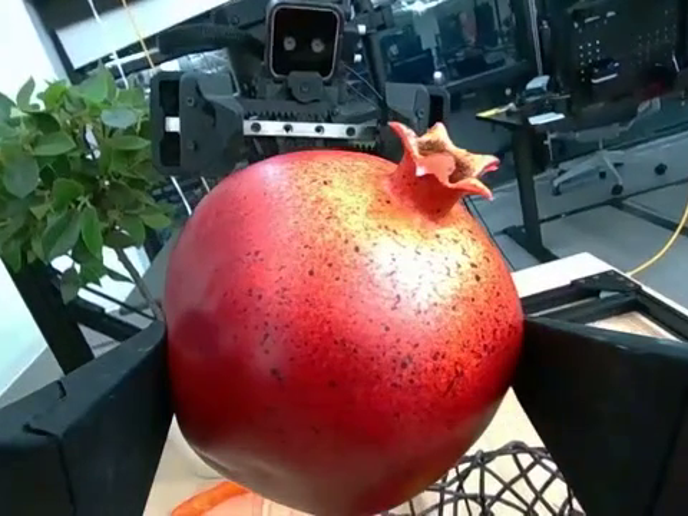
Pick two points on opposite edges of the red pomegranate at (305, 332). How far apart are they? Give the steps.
Real span ~ 6.9 cm
Edges: (168, 357), (516, 294)
Apparent span = sqrt((516 - 168)**2 + (357 - 294)**2) = 354 px
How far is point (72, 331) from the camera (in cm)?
59.3
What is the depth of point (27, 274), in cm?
54.3
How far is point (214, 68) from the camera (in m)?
0.279
